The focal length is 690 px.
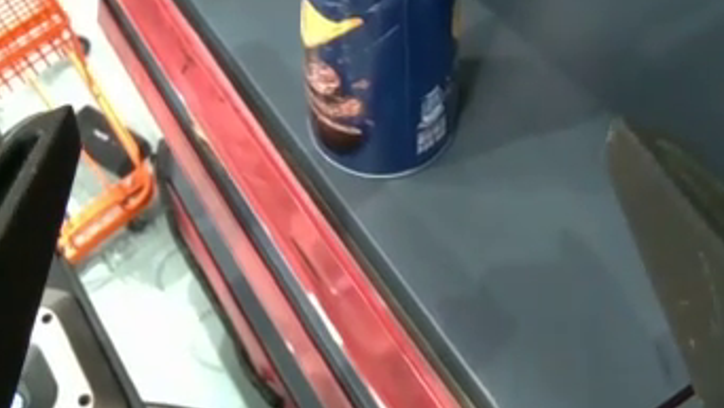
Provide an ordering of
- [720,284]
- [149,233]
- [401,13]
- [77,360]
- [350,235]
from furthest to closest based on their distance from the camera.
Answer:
[149,233] → [77,360] → [350,235] → [401,13] → [720,284]

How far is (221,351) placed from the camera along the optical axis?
51.01 inches

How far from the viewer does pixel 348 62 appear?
0.26m

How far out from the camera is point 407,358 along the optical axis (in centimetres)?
27.5

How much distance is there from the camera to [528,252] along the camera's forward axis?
0.29 m

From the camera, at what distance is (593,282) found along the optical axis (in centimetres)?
27.8

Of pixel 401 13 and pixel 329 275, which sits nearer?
pixel 401 13

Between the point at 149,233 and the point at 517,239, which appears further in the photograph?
the point at 149,233

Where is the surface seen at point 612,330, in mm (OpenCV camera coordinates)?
(91, 46, 268)

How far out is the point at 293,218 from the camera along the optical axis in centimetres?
32.5

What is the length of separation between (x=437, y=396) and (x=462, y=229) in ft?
0.22

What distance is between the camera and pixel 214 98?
1.198ft

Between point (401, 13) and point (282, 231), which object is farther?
point (282, 231)

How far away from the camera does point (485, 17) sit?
1.149 ft

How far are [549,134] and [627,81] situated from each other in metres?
0.05

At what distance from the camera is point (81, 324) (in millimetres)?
410

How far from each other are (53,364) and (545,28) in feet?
1.06

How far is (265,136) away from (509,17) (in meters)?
0.14

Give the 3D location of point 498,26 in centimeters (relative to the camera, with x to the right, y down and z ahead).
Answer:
(6.7, -8.9, 34.7)

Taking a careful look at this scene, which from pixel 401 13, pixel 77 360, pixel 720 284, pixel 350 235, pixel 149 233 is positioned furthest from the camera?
pixel 149 233

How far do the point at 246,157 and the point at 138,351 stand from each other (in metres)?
1.06

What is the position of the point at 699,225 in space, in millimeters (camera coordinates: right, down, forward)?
(44, 3, 94)
